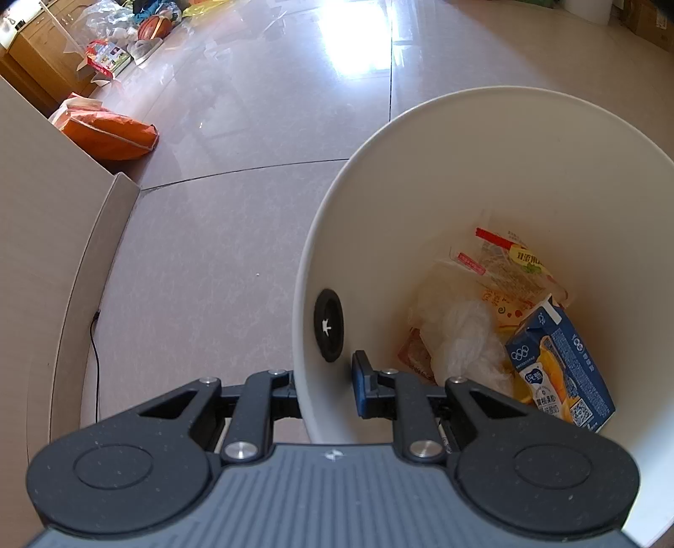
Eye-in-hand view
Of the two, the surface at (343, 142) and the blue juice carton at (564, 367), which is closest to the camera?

The blue juice carton at (564, 367).

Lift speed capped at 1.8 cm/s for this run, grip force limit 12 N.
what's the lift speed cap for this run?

1.8 cm/s

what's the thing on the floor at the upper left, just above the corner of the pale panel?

It's an orange bag or sack.

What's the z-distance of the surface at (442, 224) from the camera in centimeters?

21.2 centimetres.

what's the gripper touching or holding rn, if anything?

looks like the bin's rim/wall

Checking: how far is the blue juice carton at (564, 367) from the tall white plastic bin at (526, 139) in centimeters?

16.5 centimetres.

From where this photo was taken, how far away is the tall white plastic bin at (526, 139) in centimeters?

14.7 centimetres.

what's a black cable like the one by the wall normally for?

It normally carries power or a signal to a device.

